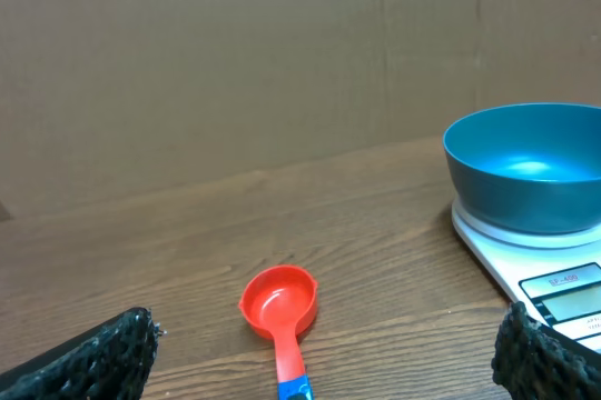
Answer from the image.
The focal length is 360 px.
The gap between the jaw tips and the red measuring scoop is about 24.2 cm.
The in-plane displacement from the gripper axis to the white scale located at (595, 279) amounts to 20.4 cm to the right and 10.4 cm down.
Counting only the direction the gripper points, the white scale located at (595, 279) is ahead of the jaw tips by 15.1 cm.
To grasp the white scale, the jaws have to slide right.
